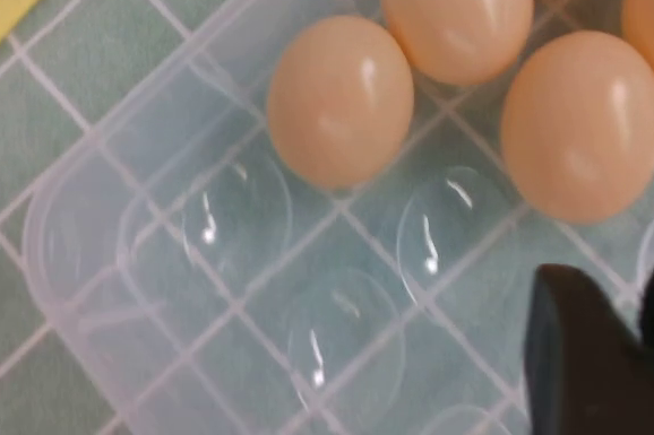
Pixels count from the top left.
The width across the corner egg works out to 4.1 cm.
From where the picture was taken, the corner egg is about 18.0 cm away.
